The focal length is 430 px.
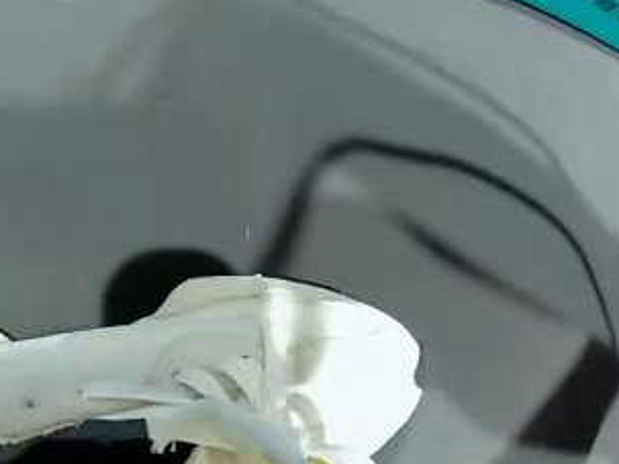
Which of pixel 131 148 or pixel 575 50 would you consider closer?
pixel 131 148

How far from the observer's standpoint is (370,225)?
0.243 meters

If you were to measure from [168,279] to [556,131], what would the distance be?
0.310 meters

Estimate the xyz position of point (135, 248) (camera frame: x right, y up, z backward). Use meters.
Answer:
(-0.085, -0.006, -0.200)

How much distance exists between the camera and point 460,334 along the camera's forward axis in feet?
0.850

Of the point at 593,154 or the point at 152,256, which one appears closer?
the point at 152,256

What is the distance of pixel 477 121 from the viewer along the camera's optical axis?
0.910 feet

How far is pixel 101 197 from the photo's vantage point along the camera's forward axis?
0.644ft

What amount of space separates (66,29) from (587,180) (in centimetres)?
39.5

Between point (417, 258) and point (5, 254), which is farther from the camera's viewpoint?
point (417, 258)

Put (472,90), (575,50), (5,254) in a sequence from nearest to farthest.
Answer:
(5,254) → (472,90) → (575,50)

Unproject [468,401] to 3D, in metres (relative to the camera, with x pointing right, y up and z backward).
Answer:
(0.108, -0.109, -0.258)

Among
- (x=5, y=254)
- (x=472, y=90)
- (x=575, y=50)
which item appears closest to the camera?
(x=5, y=254)

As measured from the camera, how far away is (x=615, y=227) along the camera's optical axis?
331 millimetres

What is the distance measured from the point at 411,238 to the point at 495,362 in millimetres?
109

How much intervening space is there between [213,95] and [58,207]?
98mm

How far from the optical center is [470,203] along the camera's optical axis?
0.882 feet

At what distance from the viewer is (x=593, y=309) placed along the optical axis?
31.1 centimetres

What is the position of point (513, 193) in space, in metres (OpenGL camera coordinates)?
(0.144, 0.032, -0.284)

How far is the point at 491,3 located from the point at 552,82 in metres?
0.084

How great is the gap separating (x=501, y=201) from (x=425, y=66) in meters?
0.104

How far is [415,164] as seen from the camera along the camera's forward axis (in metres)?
0.257

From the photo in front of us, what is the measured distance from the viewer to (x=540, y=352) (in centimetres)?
28.4
